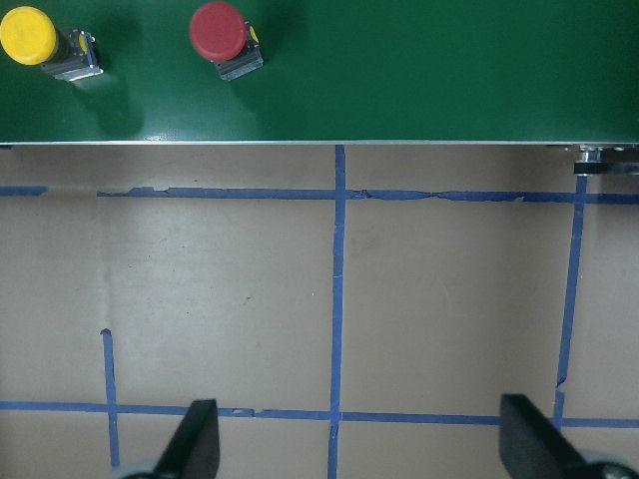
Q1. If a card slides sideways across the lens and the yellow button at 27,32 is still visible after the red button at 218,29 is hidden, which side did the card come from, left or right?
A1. right

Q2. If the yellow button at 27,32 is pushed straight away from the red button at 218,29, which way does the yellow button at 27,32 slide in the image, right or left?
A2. left

